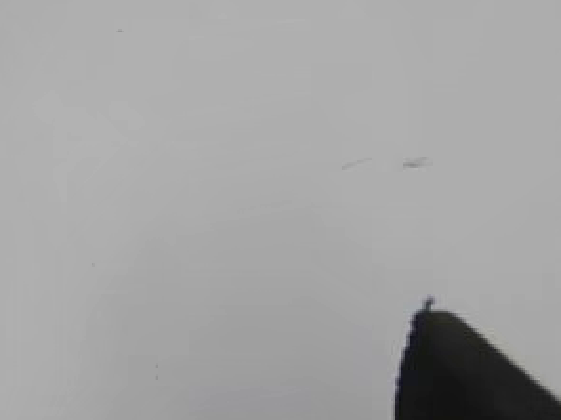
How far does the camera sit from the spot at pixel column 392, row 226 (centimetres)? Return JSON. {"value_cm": 36.2}
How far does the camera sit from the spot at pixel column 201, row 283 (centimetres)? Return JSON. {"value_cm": 34.0}
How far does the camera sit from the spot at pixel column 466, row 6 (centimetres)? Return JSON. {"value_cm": 42.5}
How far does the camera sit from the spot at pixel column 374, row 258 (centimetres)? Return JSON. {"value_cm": 35.4}
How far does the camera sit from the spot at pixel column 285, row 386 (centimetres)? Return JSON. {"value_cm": 32.4}
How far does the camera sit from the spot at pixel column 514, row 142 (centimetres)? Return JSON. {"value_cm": 38.9}
